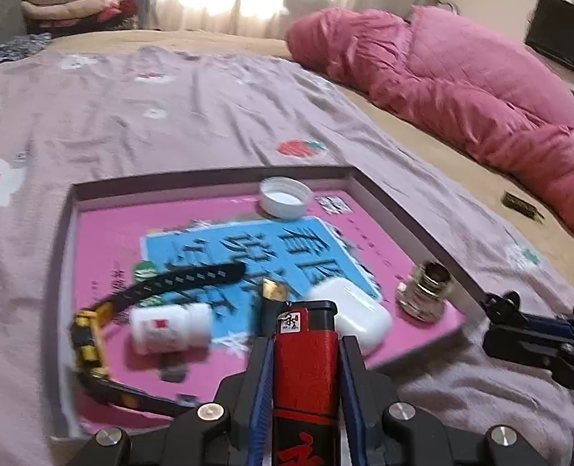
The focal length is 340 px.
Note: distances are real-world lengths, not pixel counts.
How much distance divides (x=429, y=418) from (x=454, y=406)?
6.65 inches

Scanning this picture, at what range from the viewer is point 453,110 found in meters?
0.725

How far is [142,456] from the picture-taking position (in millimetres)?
63

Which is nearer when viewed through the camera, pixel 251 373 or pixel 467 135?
pixel 251 373

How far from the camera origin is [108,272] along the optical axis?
0.746 feet

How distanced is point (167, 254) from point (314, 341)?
0.593 feet

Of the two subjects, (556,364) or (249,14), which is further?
(249,14)

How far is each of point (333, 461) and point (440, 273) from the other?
194mm

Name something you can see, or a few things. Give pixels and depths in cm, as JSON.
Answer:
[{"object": "watch", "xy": [90, 343], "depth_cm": 13.6}, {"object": "red-and-black lighter", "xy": [305, 403], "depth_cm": 9.7}, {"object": "small white pill bottle", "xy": [168, 327], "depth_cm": 17.4}, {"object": "bed", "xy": [157, 122], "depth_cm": 45.7}]

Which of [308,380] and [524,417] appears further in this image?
[524,417]

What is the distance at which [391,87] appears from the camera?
81.7cm

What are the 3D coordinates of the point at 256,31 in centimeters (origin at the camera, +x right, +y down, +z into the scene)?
(-28.4, -173.7, 253.1)

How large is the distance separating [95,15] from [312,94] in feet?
4.792

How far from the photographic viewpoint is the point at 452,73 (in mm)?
823

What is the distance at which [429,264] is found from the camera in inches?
9.83

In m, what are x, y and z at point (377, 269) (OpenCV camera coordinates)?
(0.079, 0.032, 0.288)

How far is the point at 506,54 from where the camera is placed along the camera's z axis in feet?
2.593

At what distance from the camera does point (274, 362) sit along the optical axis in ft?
0.357
